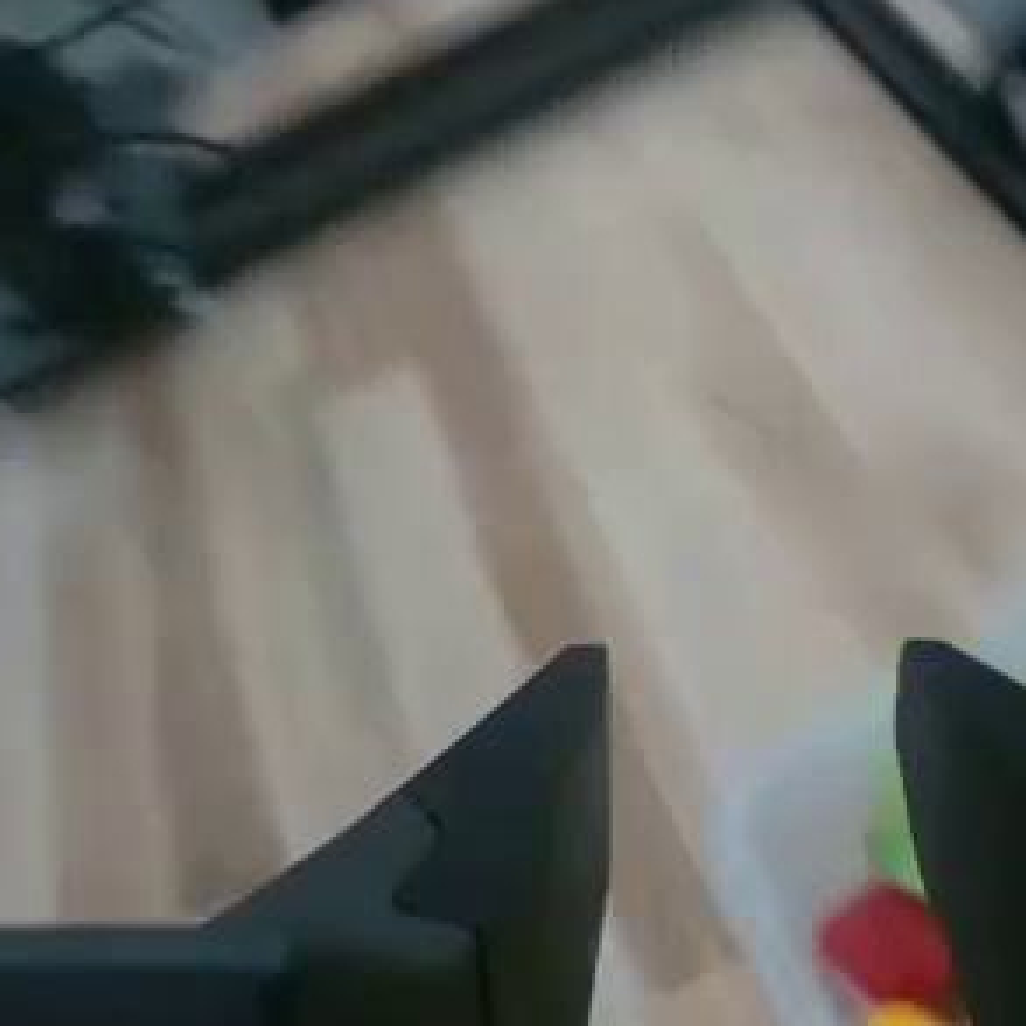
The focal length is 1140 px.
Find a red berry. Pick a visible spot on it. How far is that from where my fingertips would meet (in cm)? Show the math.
Where the fingertips would meet: at (760, 686), depth: about 10.9 cm
Red berry: at (880, 940), depth: about 26.6 cm
Forward = object depth - fingertip depth = 26.6 - 10.9 = 15.7 cm
Right of the fingertips: about 4.4 cm
Down from the fingertips: about 8.6 cm
Distance = sqrt(forward^2 + right^2 + down^2) = sqrt(15.7^2 + 4.4^2 + 8.6^2) = 18.4 cm
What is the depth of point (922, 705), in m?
0.10
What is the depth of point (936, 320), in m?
0.41
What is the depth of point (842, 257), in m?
0.43
